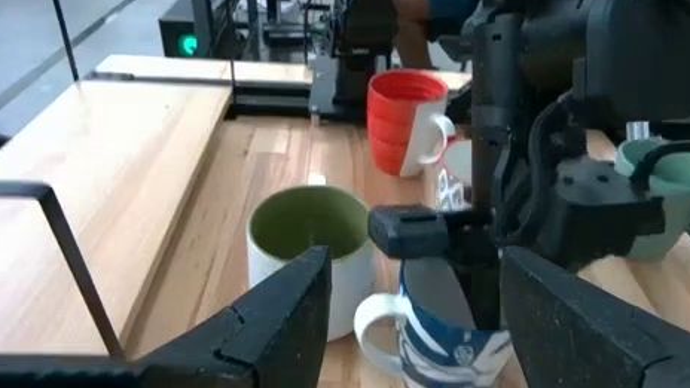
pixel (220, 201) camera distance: 51.9 centimetres
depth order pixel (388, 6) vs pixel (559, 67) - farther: pixel (388, 6)
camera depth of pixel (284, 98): 68.1 centimetres
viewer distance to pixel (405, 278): 29.3 centimetres
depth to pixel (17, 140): 51.8 centimetres
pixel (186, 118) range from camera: 56.9 centimetres
